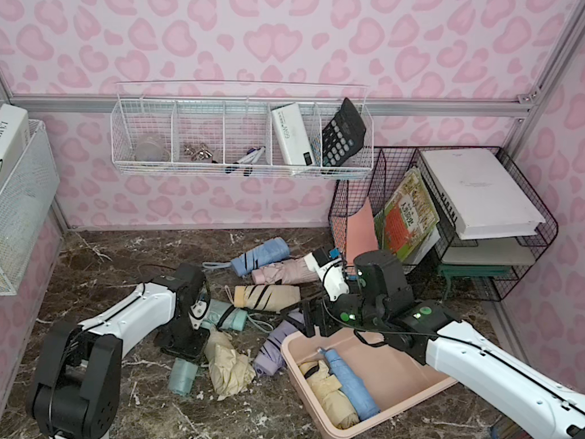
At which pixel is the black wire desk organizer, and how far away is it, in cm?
(475, 213), 91.5 cm
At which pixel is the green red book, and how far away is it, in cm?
(410, 216), 103.1 cm
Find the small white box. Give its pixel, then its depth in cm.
(291, 127), 92.9 cm
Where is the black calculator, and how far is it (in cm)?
(342, 137), 93.5 cm
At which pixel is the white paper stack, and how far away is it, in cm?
(483, 199), 95.0 cm
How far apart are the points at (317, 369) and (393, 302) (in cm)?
31.5
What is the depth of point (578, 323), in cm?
89.0
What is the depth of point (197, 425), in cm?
87.4
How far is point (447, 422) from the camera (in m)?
0.875
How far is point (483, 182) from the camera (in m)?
0.981
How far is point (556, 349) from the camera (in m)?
0.956
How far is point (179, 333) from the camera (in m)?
0.793
